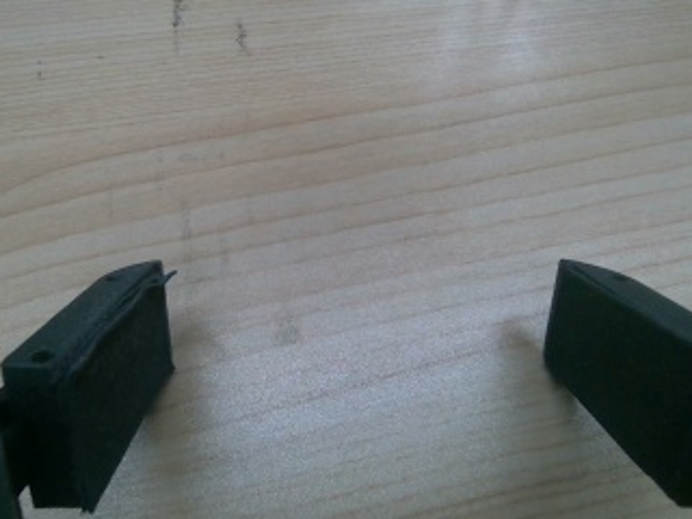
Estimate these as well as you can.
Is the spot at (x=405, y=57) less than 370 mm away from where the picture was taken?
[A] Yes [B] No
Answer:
[A]
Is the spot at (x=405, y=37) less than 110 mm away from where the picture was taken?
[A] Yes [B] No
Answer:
[B]
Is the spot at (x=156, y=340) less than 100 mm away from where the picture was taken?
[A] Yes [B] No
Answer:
[A]
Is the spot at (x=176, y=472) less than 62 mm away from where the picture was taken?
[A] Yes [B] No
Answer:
[B]
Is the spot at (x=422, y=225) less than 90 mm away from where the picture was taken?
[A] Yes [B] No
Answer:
[B]
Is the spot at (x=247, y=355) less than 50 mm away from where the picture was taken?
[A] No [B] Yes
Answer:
[A]
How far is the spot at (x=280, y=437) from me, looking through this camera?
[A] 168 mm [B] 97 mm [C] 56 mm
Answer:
[B]
